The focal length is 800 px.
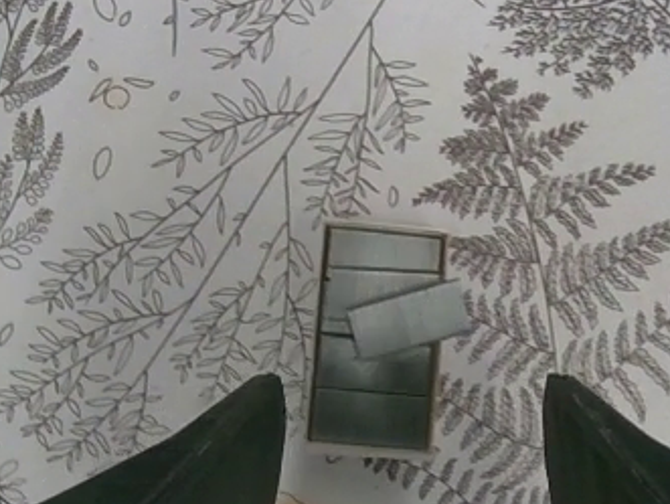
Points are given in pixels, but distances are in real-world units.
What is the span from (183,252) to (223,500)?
0.336 ft

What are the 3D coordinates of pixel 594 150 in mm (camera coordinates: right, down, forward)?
(66, -26, 198)

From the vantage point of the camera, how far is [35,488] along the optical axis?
0.640ft

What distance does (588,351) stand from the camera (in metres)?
0.194

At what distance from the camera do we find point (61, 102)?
0.204m

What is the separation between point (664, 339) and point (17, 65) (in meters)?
0.175

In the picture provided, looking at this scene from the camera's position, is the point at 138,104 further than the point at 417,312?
Yes

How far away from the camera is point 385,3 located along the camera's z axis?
20.4 cm

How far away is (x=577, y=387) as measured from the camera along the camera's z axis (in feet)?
0.430

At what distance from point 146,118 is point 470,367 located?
0.101 meters

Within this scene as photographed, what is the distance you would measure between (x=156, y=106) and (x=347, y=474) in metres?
0.102

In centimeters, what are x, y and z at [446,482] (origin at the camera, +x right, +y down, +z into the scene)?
(2.7, 5.7, 19.2)

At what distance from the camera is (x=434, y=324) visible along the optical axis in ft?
0.599

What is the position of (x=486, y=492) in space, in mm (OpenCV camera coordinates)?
(37, 60, 191)

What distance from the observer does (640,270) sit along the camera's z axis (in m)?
0.195

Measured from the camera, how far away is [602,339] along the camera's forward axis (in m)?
0.194

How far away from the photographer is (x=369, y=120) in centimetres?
20.1

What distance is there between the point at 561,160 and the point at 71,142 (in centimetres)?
12.1

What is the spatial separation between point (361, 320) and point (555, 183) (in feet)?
0.203
